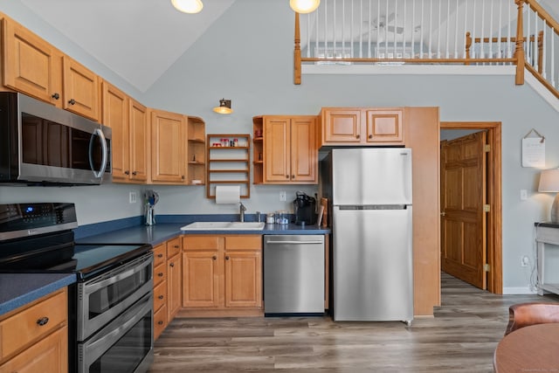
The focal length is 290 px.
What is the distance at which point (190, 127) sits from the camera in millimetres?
3449

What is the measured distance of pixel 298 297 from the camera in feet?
9.38

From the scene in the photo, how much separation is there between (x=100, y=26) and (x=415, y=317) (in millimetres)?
3988

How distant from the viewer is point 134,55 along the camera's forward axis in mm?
3012

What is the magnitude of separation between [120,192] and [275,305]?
6.49ft

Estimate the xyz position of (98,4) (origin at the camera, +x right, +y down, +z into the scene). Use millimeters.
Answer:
(-1457, -1461, 2324)

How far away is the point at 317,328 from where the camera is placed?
2695 mm

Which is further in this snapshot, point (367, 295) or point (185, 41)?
point (185, 41)

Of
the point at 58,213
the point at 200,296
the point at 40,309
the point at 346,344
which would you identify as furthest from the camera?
the point at 200,296

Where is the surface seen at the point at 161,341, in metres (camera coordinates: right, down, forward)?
(-1.02, 1.33, 2.48)

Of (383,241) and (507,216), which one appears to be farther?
(507,216)

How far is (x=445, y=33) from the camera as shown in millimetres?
5234

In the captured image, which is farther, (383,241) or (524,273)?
(524,273)

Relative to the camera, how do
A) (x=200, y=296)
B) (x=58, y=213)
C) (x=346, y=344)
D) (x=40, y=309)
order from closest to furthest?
(x=40, y=309)
(x=58, y=213)
(x=346, y=344)
(x=200, y=296)

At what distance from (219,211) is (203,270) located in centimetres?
86

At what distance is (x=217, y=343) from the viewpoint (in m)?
2.45

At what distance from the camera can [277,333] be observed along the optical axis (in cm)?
262

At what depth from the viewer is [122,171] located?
2451 millimetres

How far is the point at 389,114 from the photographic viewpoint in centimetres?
295

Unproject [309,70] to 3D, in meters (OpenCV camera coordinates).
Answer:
(0.37, -1.42, 3.53)

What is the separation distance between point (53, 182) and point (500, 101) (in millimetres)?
4519

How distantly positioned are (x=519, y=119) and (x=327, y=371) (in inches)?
144

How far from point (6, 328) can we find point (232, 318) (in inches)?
84.0
